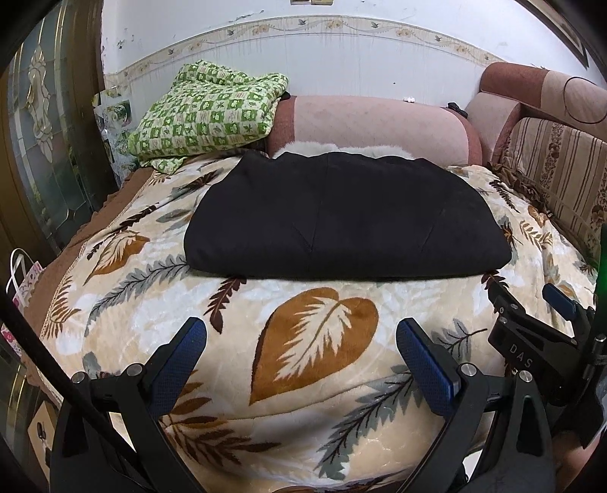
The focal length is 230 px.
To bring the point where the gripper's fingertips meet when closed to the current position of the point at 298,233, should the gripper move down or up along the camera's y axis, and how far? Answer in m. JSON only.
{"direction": "up", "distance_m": 0.057}

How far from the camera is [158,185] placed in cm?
58.1

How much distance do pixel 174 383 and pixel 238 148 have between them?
728 millimetres

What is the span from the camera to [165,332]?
22.2 cm

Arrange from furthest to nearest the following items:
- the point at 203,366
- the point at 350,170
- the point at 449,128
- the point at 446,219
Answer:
the point at 449,128 → the point at 350,170 → the point at 446,219 → the point at 203,366

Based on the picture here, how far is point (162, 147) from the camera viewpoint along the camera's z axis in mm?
593

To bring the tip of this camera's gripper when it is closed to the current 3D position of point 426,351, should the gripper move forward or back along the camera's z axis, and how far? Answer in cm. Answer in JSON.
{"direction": "back", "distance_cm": 5.2}

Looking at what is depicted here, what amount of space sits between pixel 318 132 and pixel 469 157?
0.55 m

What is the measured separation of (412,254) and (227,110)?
0.59 metres

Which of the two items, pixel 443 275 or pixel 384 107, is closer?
pixel 443 275

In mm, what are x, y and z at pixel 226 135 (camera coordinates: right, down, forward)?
(-216, -333, 578)

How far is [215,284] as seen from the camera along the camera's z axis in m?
0.29

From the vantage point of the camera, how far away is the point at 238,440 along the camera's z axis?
0.14m

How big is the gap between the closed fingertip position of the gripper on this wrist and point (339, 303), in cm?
14.0

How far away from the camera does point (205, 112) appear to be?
540mm

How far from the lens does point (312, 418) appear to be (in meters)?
0.15

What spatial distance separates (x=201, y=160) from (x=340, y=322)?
0.67 meters

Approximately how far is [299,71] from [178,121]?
0.52 metres

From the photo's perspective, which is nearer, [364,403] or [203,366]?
[364,403]

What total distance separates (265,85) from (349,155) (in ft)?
1.54

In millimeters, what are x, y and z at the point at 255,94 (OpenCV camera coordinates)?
(-137, -460, 551)

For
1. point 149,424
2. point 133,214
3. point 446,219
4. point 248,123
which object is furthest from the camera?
point 248,123

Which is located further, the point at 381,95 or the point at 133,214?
the point at 381,95

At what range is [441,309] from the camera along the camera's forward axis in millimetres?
241

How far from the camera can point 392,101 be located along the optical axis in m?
0.68

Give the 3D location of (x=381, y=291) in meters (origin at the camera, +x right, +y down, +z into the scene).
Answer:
(0.098, 0.047, 0.275)

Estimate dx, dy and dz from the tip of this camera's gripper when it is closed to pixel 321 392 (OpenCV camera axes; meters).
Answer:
(0.017, 0.089, 0.050)
